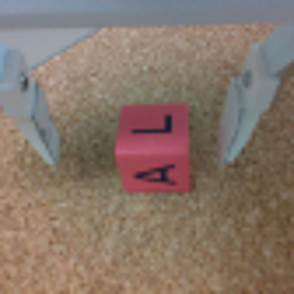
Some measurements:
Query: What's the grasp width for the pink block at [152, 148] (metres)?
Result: 0.034 metres
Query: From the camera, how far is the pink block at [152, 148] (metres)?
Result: 0.176 metres
